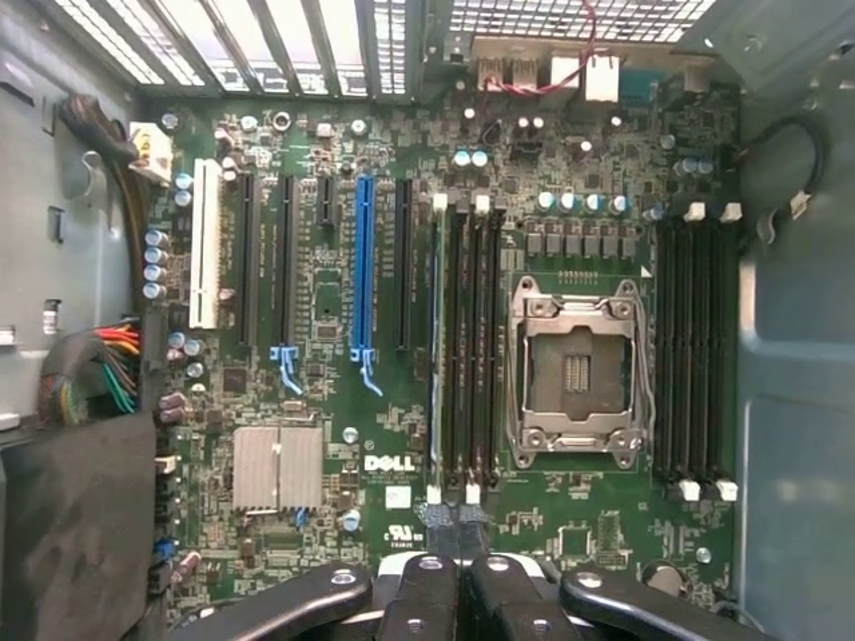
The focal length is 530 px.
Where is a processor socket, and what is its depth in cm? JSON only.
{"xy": [571, 343], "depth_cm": 28.5}
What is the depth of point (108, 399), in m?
0.254
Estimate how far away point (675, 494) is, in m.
0.272
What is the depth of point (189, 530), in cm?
27.7
